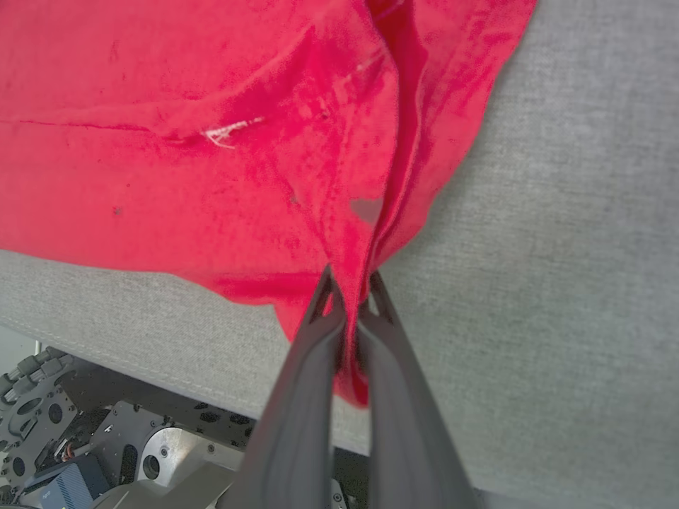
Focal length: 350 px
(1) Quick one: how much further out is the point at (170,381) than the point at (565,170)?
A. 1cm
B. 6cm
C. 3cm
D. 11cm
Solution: B
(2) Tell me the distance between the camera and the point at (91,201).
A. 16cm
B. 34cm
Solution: A
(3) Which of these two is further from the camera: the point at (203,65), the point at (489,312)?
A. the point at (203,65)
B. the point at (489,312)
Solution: A
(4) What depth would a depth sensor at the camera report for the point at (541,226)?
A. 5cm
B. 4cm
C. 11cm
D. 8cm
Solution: C
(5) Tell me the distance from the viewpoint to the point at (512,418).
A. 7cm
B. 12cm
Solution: B
